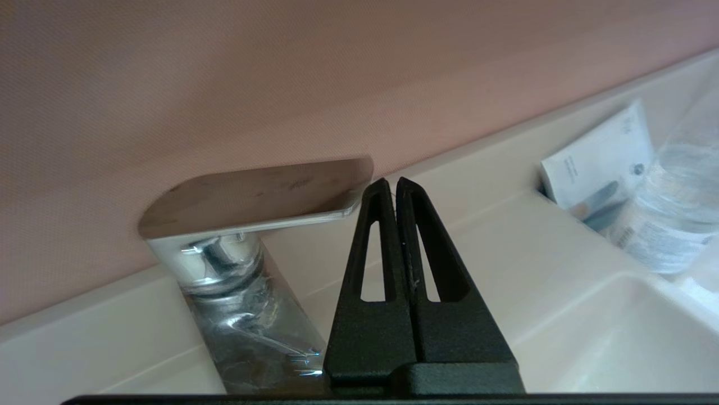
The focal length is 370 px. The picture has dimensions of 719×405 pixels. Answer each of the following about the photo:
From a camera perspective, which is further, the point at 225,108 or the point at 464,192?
the point at 464,192

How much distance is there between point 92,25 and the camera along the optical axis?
176mm

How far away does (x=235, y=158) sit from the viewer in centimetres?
25.0

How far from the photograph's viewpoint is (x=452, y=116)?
0.328 metres

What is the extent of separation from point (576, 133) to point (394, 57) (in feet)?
0.737

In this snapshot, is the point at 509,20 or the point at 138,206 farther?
the point at 509,20

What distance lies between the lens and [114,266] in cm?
24.9

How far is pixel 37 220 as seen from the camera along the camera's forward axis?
21.1 cm

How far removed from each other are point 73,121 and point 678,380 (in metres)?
0.452

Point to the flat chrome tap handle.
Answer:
[253,194]

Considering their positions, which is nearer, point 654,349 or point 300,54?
point 300,54

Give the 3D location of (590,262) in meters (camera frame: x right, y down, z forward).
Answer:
(0.209, 0.050, 0.326)

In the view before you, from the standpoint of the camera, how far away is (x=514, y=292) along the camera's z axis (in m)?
0.311

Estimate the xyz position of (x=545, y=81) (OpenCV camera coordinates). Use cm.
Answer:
(18.7, -12.5, 36.3)

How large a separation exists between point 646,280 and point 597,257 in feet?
0.127

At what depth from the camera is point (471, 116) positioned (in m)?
0.339

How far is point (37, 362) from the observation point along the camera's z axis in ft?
0.800

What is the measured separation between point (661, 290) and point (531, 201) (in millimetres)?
132
